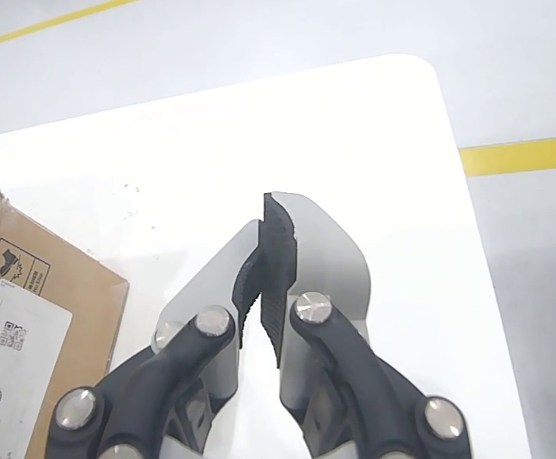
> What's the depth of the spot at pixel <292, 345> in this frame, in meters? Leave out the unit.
0.089
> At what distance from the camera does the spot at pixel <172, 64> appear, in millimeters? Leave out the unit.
1630
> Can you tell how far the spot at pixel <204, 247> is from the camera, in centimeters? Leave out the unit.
38.4
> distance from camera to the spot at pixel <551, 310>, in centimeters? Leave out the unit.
81.7
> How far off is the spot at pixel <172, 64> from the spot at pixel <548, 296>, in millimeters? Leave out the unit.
1619
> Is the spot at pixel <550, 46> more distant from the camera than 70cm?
yes
